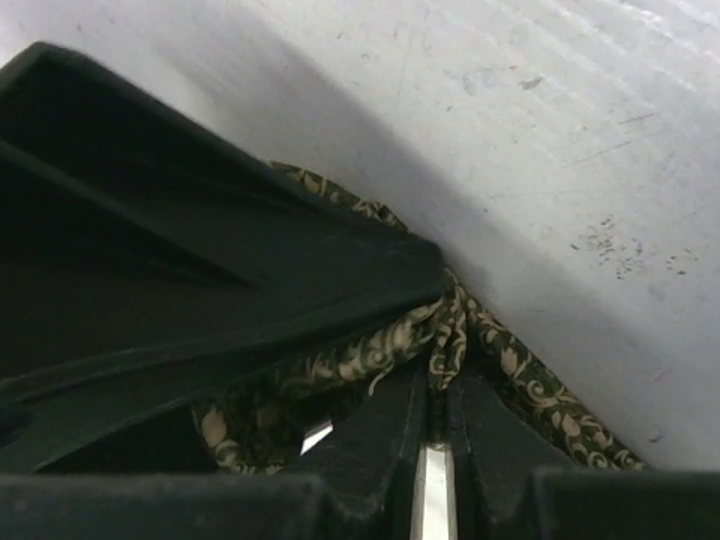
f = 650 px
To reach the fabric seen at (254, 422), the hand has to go left.
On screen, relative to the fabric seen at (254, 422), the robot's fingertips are higher.
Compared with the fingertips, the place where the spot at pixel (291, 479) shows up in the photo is lower.
